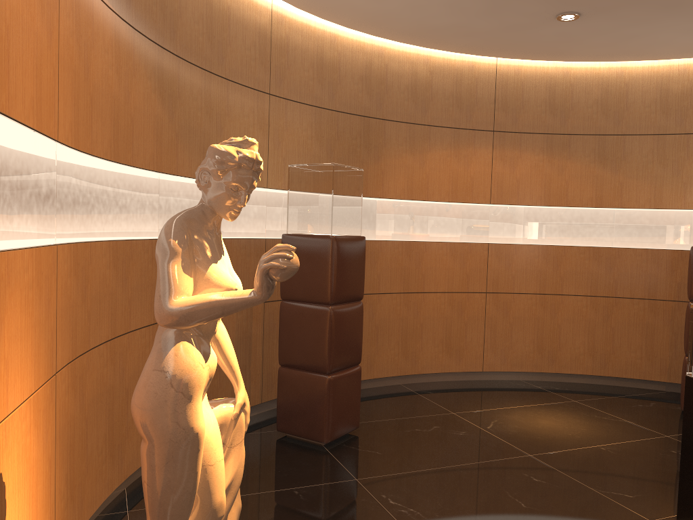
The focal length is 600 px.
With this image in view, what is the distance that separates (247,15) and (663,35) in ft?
11.7

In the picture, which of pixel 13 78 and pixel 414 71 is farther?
pixel 414 71

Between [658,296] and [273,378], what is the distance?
397 cm

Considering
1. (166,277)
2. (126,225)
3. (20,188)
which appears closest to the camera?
(166,277)

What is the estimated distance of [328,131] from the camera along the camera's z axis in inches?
210

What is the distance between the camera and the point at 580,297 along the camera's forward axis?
6.27m

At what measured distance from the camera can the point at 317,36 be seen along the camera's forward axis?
517 cm

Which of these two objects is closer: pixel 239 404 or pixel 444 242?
pixel 239 404

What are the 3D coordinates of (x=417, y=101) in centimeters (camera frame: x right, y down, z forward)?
(70, -155, 588)

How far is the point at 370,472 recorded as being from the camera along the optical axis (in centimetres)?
383

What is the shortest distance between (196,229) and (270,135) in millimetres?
3071

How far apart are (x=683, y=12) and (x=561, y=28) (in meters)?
0.90

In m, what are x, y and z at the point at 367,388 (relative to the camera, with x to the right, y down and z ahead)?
(0.21, 1.26, 5.84)

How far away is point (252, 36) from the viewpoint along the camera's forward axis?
4571mm

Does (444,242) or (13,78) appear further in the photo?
(444,242)

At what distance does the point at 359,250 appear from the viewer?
14.5 feet

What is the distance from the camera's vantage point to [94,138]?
9.26 ft

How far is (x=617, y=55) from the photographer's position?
19.0 feet

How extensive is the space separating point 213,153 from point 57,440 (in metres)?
1.42

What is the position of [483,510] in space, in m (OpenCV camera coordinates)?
(0.77, 1.40, 3.36)

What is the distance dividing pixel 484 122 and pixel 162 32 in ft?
11.7

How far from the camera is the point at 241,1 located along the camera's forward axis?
4430 millimetres

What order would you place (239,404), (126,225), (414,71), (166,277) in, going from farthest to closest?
(414,71) → (126,225) → (239,404) → (166,277)
